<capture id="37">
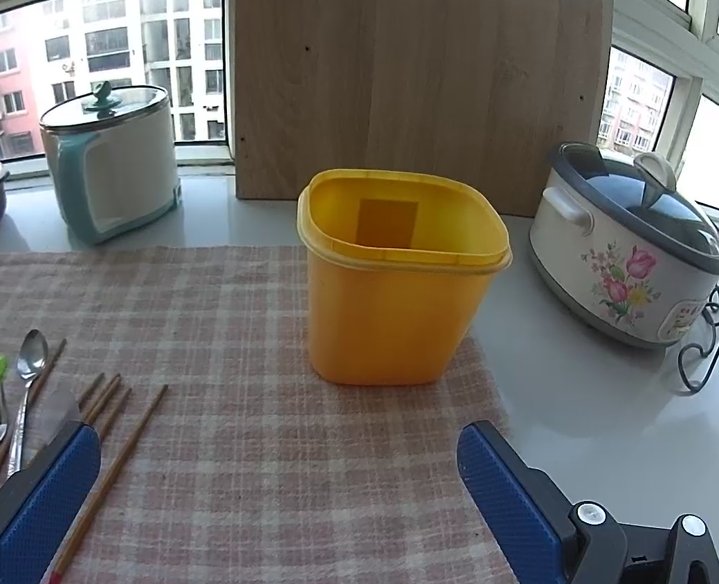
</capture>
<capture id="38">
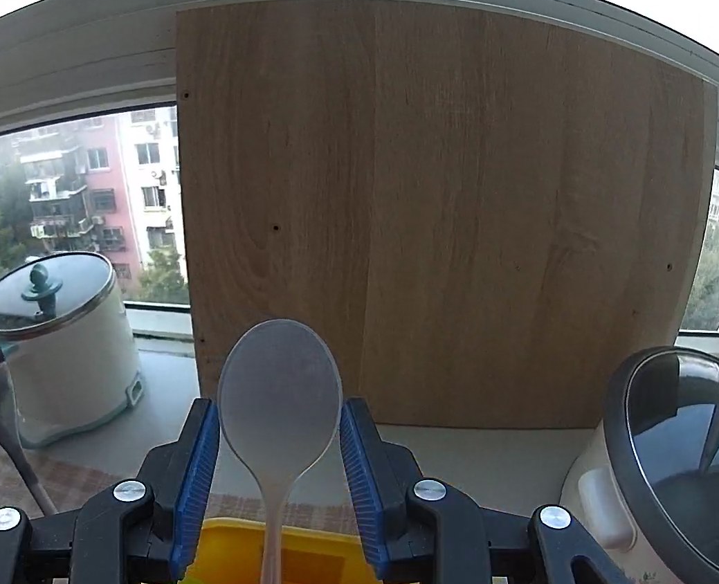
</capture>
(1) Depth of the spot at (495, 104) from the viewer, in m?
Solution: Somewhere near 0.322 m.
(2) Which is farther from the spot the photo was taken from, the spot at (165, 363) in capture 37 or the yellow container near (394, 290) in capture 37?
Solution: It would be the spot at (165, 363) in capture 37.
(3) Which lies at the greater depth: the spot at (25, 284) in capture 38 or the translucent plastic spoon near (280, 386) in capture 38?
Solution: The spot at (25, 284) in capture 38 is further.
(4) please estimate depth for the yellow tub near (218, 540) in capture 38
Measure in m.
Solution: The depth is 0.196 m.
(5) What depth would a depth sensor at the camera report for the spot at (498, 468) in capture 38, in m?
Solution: The depth is 0.400 m.
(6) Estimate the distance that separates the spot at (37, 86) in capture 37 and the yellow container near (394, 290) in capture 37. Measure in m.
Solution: Approximately 0.671 m.
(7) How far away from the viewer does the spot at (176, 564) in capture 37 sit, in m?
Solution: Somewhere near 0.210 m.
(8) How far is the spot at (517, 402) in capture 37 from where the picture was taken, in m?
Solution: Roughly 0.355 m from the viewpoint.
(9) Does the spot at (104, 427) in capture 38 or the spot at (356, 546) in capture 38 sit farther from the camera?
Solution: The spot at (104, 427) in capture 38, by depth.
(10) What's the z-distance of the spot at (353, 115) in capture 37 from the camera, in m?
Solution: Roughly 0.515 m.
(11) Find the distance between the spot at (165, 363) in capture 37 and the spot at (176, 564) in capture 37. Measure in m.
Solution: Just about 0.173 m.
